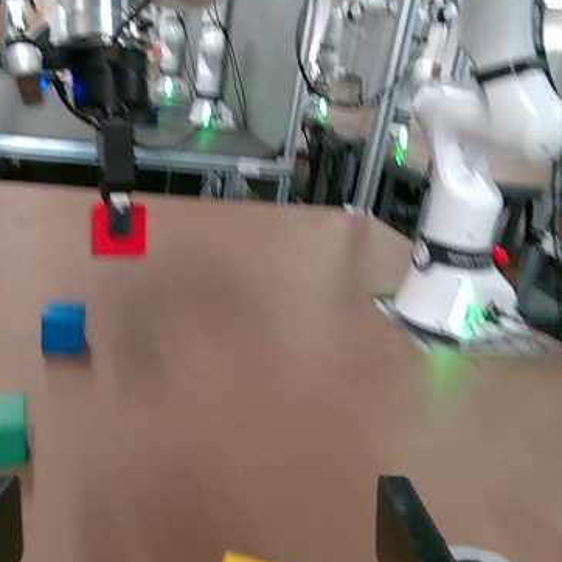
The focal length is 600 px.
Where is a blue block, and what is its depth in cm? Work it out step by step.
Location: (64, 320)
Edges: (63, 303), (63, 354)
Span in the image = 354 − 303 = 51 px
True span ≈ 6.7 cm
Distance from the camera = focal length × true span / span in the image = 600 × 6.7 / 51 = 78.8 cm
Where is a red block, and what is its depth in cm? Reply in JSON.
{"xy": [132, 246], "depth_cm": 66.1}
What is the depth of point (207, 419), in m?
0.688
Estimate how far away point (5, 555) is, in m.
0.141
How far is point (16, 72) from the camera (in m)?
0.597
